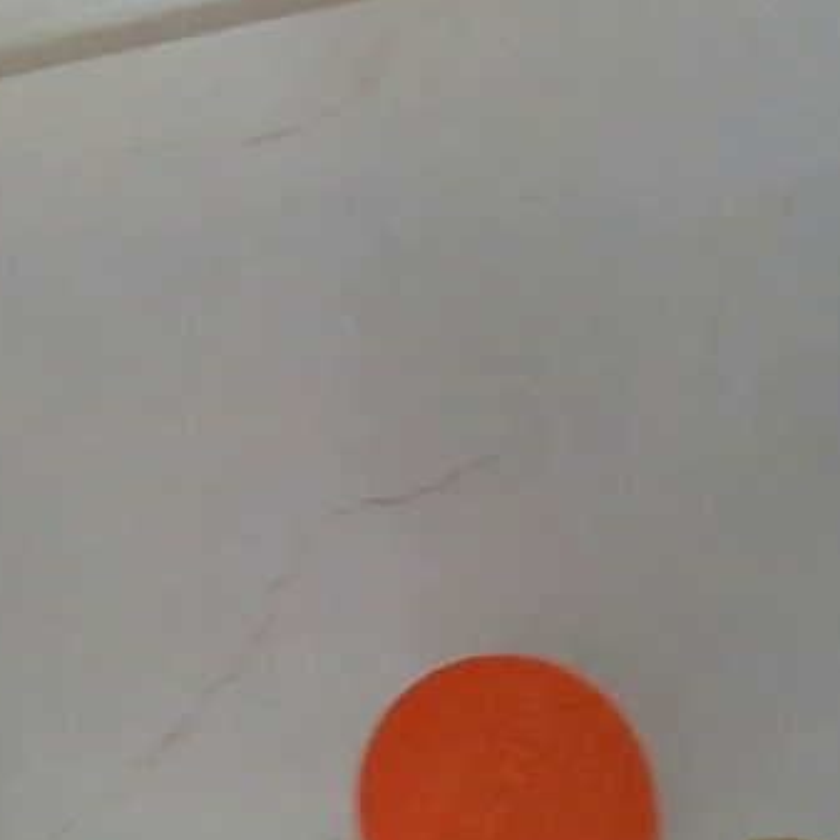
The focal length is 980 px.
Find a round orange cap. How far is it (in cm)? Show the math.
Pixel: (510, 811)
Edge pixels: (356, 806), (657, 806)
Size in pixels = 657 − 356 = 301 px
Actual size ≈ 5.0 cm
Distance = focal length × actual size ÷ size in pixels = 980 × 5.0 ÷ 301 = 16.3 cm
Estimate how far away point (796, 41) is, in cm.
33.7
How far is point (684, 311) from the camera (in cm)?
31.0
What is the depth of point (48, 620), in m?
0.33
